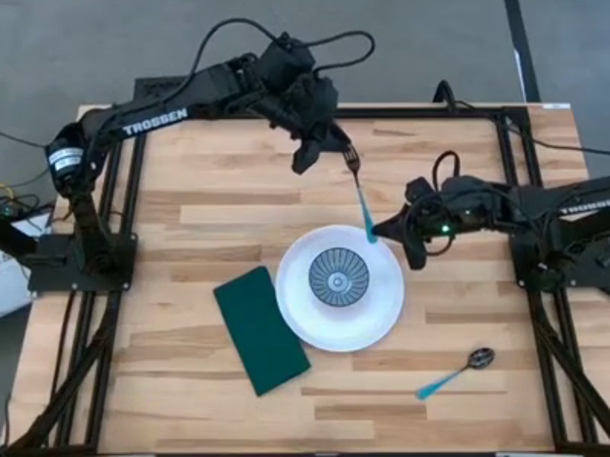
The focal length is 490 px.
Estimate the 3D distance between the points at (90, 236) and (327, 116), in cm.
47.6
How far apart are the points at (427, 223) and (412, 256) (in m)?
0.07
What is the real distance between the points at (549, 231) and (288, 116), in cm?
53.3
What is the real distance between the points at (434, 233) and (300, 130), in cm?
29.0
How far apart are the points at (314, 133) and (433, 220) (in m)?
0.25
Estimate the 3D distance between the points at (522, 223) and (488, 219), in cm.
5.6
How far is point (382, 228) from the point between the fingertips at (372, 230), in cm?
3.0
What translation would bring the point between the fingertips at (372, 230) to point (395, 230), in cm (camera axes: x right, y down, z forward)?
3.7, -0.3, -3.2
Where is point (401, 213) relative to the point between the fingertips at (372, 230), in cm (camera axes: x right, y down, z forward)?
4.9, -3.3, -2.5
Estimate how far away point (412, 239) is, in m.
0.79
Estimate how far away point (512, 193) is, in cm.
79.2
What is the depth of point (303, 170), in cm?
78.2
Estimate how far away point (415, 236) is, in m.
0.80
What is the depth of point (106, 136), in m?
0.67
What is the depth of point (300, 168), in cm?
77.9
